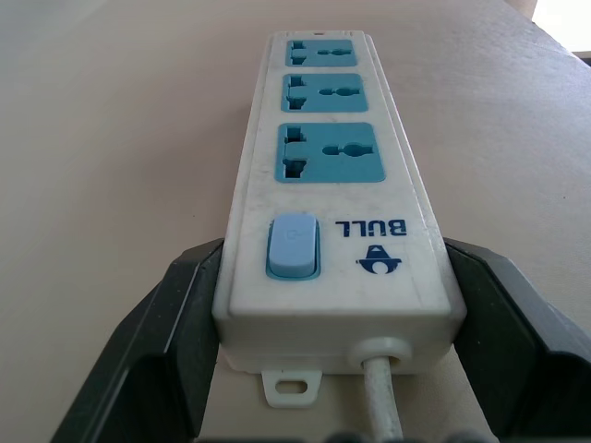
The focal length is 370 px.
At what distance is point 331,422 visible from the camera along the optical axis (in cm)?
9.3

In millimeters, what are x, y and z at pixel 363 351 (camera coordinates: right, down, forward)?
(16, 29, 83)

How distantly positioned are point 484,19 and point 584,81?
0.351ft

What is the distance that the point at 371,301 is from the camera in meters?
0.078

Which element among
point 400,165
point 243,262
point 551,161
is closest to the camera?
point 243,262

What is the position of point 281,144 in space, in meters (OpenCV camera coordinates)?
(-0.005, -0.026, 0.122)

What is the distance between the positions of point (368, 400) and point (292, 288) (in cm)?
3.1

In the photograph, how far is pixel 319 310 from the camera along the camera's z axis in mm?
77

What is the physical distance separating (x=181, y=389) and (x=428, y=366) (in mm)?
62

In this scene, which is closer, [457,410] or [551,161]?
[457,410]

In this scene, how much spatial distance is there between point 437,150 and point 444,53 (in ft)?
0.367

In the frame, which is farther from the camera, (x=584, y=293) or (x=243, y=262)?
(x=584, y=293)

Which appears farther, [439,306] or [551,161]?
[551,161]

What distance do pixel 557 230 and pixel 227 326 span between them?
0.413ft

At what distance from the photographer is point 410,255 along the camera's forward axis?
8.7 centimetres

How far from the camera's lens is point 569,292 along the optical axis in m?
0.115

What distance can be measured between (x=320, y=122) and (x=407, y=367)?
0.085 meters

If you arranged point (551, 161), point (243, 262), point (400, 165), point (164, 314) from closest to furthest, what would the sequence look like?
point (164, 314)
point (243, 262)
point (400, 165)
point (551, 161)

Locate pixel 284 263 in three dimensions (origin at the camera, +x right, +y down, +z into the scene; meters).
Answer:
(-0.002, 0.009, 0.083)

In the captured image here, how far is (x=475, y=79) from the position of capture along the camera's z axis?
0.709 feet

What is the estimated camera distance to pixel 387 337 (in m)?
0.081

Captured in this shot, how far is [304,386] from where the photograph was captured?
0.318 feet

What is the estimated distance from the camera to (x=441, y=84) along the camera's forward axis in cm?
21.3
